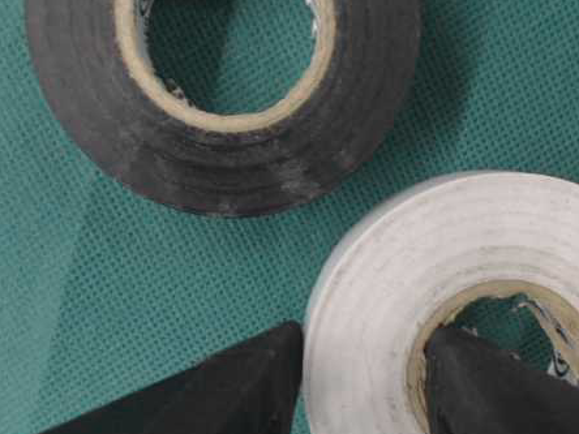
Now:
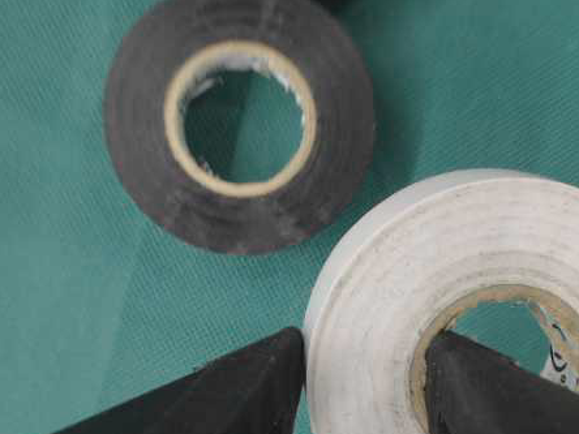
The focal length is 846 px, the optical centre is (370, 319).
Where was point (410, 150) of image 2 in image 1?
[462, 71]
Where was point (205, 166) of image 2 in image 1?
[176, 90]
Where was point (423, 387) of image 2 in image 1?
moved
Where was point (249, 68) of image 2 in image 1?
out of view
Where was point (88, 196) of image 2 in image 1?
[12, 132]
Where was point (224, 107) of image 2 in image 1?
[204, 7]
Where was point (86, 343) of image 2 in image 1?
[16, 337]
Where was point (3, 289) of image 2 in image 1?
out of view
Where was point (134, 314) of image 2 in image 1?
[82, 298]
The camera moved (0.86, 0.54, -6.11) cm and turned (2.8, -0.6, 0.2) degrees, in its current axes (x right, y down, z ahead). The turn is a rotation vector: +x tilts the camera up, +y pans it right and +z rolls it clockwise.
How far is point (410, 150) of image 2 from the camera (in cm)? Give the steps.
Match in image 1: (462, 71)
Lens distortion: small
Without the rotation = (462, 71) rotated by (-2.8, 0.6, -0.2) degrees = (469, 115)
Shift in x = 469 - 410 = 59 px
Pixels from centre = 469 - 370 = 99 px
Depth = (focal length * move right - pixels from centre * move ahead) / shift = (846 * 0.86 - 99 * (-6.11)) / 59 = (727.56 - (-604.89)) / 59 = 1332.45 / 59 = 22.6 cm
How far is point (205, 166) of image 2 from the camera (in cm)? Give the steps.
Match in image 1: (176, 90)
Lens distortion: small
Without the rotation = (176, 90) rotated by (-2.8, 0.6, -0.2) degrees = (187, 135)
Shift in y = 135 - 166 = -31 px
Pixels from centre = 135 - 319 = -184 px
Depth = (focal length * move down - pixels from centre * move ahead) / shift = (846 * 0.54 - (-184) * (-6.11)) / (-31) = (456.84 - 1124.24) / (-31) = -667.4 / (-31) = 21.5 cm
